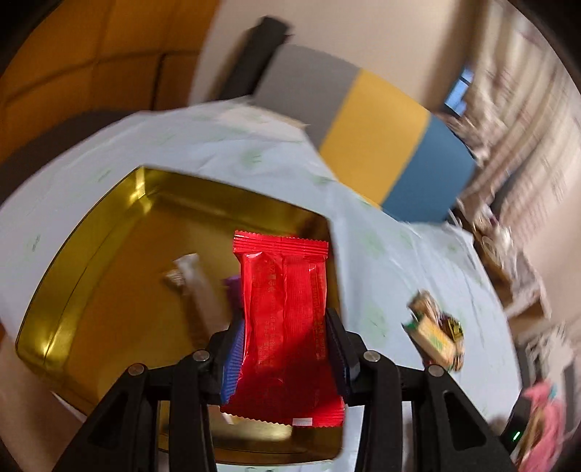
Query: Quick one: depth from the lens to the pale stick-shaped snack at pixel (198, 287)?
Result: about 19.9 cm
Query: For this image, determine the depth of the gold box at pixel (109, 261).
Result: about 19.6 cm
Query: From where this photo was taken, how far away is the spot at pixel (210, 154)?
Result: about 38.3 cm
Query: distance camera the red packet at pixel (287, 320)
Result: about 10.8 cm
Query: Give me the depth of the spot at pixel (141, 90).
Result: about 64.7 cm
